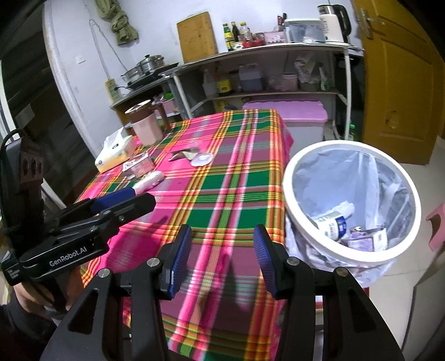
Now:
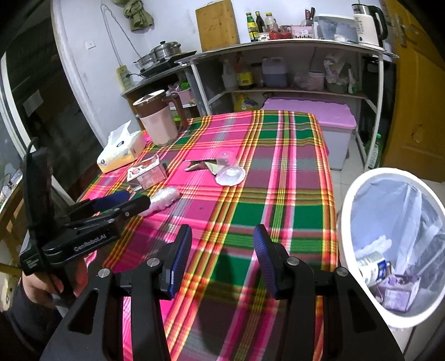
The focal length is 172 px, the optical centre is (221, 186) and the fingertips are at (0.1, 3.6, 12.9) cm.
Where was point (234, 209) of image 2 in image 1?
[203, 180]
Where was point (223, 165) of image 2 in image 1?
[196, 153]
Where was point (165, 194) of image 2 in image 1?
[153, 175]
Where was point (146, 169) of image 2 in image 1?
[138, 161]
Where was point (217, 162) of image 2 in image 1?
[191, 150]
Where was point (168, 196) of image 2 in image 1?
[155, 177]
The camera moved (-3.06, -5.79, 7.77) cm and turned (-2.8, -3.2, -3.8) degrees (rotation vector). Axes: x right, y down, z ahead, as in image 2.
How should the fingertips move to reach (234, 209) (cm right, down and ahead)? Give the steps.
Same point in image 1: (203, 180)
Lens distortion: small
Corrected for the turn = (203, 180) rotated by (2.8, 3.2, 3.8) degrees = (213, 171)
Disparity in y = 171 - 209 = -38 px
Pixels from centre = 171 - 186 = -15 px
Depth = (focal length * move down - pixels from centre * move ahead) / disparity = (172 * (-5.79) - (-15) * 7.77) / (-38) = (-995.88 - (-116.55)) / (-38) = -879.33 / (-38) = 23.1 cm
Right of the camera = (x - centre x) * depth / focal length = (234 - 221) * 23.1 / 172 = 1.7 cm
Down from the camera = (y - centre y) * depth / focal length = (209 - 186) * 23.1 / 172 = 3.1 cm
From the fingertips = (right, down, depth) - fingertips = (1.7, 3.1, 23.1) - (0.1, 3.6, 12.9) = (1.6, -0.5, 10.2) cm
Is that point where the fingertips would close? no
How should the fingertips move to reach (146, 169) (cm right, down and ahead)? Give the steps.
Same point in image 1: (138, 161)
Lens distortion: too large to triangulate
Depth by eye ~ 30.0 cm
Right of the camera ~ -14.0 cm
Down from the camera ~ -3.2 cm
From the fingertips = (right, down, depth) - fingertips = (-14.0, -3.2, 30.0) - (0.1, 3.6, 12.9) = (-14.1, -6.8, 17.1) cm
Is that point where the fingertips would close? no
